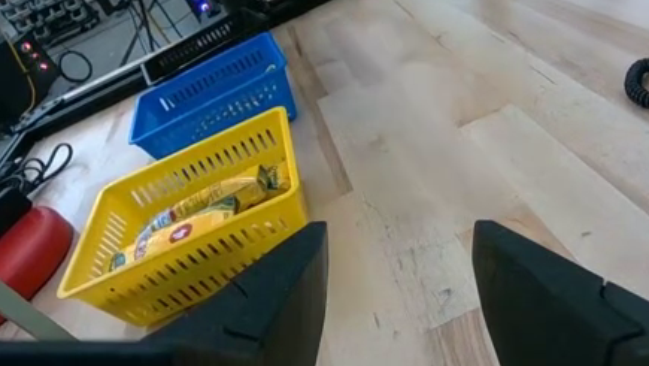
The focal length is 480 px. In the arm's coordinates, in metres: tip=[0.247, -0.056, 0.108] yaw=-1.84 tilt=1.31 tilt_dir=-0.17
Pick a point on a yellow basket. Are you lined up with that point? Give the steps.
Yellow basket: at (161, 284)
Spot straight below the gripper: below the image
Error right in the image ≈ -0.174 m
Error up in the image ≈ 0.109 m
Image right, in the arm's axes = (cos(yaw), sin(yaw)) = (cos(-1.84), sin(-1.84)) = (-0.266, -0.964)
Image up, in the arm's axes = (-sin(yaw), cos(yaw)) = (0.964, -0.266)
Move = error right × image right + error up × image up = -0.174 × (-0.266, -0.964) + 0.109 × (0.964, -0.266) = (0.151, 0.139) m
Goal = tip + move = (0.247, -0.056) + (0.151, 0.139) = (0.398, 0.083) m
Length of the move = √(0.151² + 0.139²) = 0.205 m
Lined up (within 0.02 m)? 0.205 ≥ 0.02, so no
